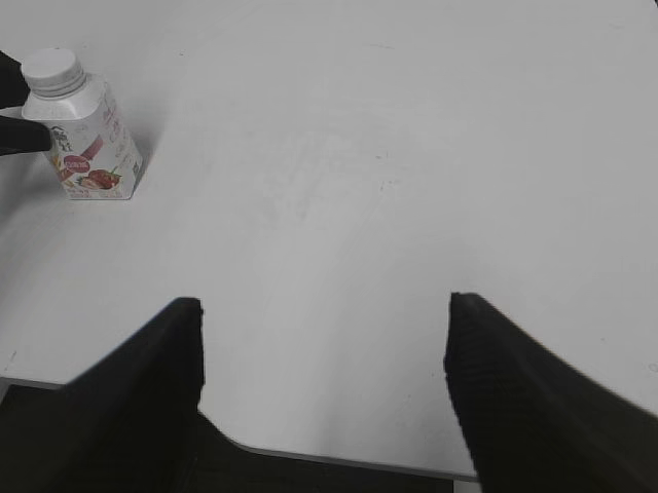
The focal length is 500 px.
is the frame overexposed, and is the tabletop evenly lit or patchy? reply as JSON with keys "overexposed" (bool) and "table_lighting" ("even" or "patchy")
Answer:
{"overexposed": false, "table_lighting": "even"}
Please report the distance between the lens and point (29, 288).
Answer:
Approximately 393 millimeters
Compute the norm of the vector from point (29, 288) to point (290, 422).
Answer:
Approximately 231 millimeters
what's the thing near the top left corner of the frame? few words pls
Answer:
small white drink bottle
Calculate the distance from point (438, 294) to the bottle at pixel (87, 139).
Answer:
Approximately 293 millimeters
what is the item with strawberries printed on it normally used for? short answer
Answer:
holding a drink
